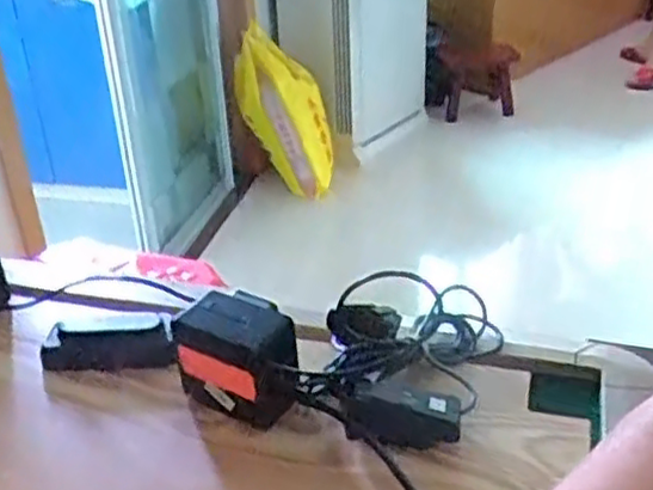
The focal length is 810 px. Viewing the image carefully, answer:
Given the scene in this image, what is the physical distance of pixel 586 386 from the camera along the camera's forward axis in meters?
0.595

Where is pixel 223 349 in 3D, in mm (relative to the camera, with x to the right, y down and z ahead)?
(-70, 71, 545)

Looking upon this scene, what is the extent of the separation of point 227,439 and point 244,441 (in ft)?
0.039

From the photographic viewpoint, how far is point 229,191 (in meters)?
2.873

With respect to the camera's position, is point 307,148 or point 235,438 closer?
point 235,438

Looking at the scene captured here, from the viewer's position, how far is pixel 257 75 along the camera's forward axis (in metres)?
2.767

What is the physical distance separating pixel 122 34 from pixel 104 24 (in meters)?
0.066

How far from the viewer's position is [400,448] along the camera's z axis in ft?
1.732

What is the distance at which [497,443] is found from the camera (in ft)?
1.766

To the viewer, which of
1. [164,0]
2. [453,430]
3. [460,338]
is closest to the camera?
[453,430]

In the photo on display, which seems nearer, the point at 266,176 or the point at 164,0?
the point at 164,0

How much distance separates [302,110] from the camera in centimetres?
282.1

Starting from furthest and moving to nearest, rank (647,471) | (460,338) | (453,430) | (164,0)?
(164,0)
(460,338)
(453,430)
(647,471)

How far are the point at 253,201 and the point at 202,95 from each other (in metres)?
0.446

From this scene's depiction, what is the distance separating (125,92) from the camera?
2276 mm

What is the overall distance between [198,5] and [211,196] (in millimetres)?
637

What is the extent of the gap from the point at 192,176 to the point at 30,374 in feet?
6.703

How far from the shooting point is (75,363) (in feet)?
2.072

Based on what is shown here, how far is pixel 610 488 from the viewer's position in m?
0.256

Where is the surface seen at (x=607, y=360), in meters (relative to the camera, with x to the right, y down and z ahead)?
(0.209, 0.086, 0.611)

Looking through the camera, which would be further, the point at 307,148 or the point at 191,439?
the point at 307,148

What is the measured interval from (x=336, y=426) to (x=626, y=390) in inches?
8.51

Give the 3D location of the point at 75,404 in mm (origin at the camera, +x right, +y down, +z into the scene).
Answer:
(-186, 118, 592)
